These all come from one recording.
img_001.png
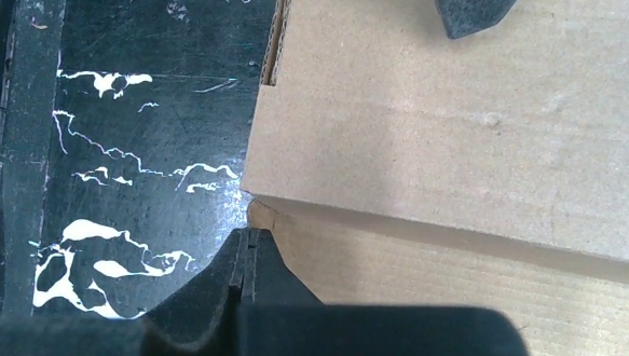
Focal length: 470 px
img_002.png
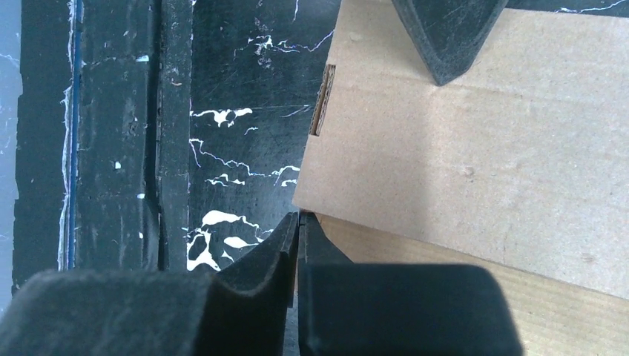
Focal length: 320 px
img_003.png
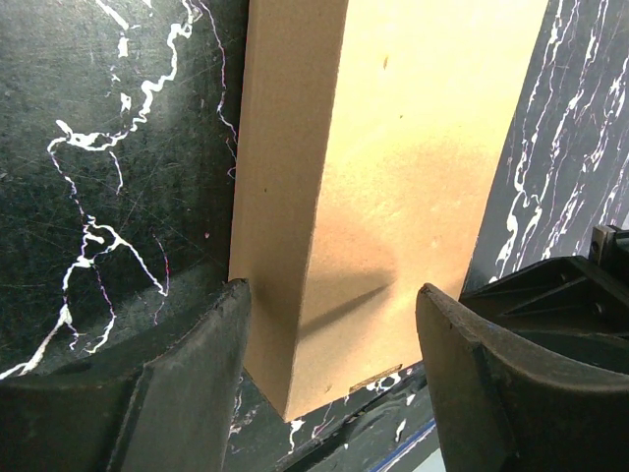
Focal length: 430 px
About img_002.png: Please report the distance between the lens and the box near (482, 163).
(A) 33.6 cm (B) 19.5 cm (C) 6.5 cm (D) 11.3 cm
(D)
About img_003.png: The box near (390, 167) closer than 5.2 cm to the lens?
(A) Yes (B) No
(B)
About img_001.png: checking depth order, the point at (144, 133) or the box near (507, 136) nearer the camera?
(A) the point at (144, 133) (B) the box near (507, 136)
(B)
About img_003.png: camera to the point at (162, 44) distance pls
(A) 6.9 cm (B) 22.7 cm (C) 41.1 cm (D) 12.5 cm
(D)
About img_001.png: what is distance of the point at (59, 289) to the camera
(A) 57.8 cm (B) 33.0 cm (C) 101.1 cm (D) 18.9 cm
(D)
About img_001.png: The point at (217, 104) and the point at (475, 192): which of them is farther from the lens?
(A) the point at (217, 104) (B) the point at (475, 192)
(A)
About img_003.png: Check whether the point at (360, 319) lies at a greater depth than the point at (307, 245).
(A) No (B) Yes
(B)
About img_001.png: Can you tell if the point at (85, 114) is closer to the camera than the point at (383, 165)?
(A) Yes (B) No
(B)
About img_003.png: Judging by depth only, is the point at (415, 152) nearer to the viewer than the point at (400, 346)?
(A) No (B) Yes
(B)
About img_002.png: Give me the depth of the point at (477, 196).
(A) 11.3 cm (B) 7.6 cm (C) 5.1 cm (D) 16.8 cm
(A)
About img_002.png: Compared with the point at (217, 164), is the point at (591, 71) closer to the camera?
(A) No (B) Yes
(B)
